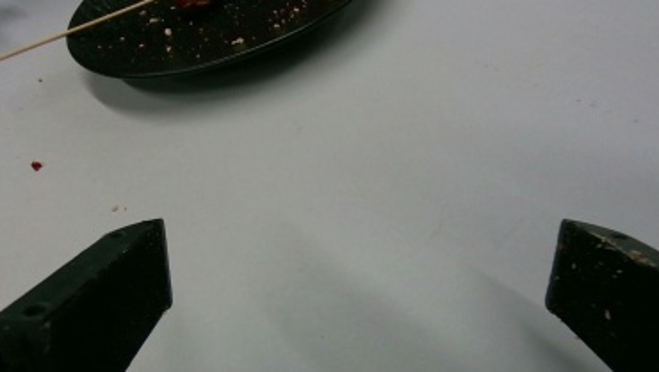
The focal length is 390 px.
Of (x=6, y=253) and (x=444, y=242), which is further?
(x=6, y=253)

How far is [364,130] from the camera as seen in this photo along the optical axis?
0.549 feet

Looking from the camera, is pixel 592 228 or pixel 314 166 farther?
pixel 314 166

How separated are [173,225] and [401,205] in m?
0.091

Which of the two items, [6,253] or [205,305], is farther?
[6,253]

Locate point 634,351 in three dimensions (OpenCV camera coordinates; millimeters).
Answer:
(54, 29, 69)

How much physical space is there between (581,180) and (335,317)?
9.5 centimetres

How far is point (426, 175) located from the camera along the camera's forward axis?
0.146 m

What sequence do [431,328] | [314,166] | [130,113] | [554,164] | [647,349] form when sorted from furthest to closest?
[130,113], [314,166], [554,164], [431,328], [647,349]

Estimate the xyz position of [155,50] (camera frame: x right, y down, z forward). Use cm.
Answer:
(-10.0, -7.8, 22.2)

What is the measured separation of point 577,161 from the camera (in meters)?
0.137

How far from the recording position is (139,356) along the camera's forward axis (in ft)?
0.405

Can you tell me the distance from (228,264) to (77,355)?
0.081 meters

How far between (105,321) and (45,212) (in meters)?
0.145

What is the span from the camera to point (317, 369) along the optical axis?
11.1 cm

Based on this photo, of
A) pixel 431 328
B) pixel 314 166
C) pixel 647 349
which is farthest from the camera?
pixel 314 166

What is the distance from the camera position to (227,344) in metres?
0.121

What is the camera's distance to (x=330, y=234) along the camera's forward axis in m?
0.139

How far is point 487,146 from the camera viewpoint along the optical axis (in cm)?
14.9

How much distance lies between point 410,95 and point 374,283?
0.092 m

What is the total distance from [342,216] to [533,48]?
11.9 centimetres

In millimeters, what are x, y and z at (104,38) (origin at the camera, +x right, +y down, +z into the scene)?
(-139, -91, 236)

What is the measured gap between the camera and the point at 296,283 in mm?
129
